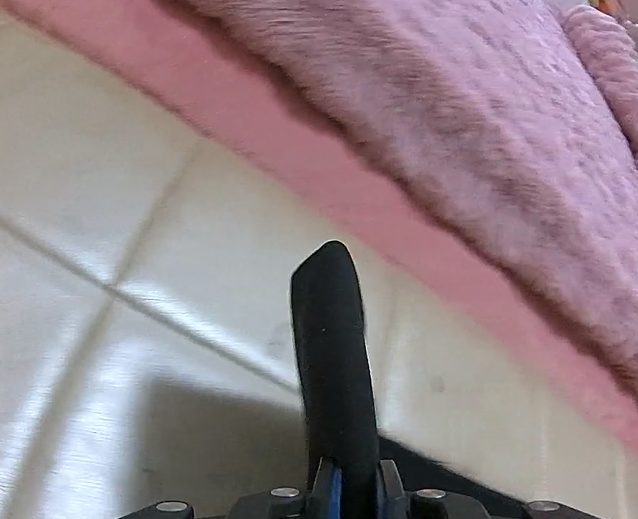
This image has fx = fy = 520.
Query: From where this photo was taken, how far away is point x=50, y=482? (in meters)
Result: 0.213 metres
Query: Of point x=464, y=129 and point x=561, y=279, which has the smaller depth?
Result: point x=464, y=129
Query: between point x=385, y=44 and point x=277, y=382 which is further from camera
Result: point x=385, y=44
